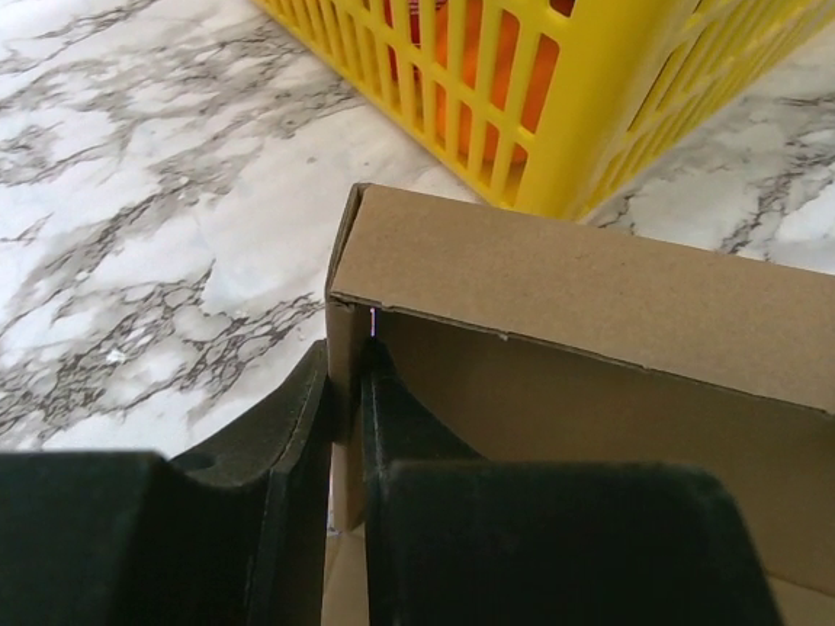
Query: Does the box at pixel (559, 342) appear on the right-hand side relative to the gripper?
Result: yes
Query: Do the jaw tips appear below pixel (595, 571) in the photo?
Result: no
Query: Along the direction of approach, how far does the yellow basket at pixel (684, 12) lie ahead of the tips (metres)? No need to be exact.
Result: approximately 0.06 metres
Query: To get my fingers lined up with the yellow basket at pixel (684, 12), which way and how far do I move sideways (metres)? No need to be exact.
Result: 0.08 metres to the right
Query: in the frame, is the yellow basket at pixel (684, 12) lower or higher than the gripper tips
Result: higher
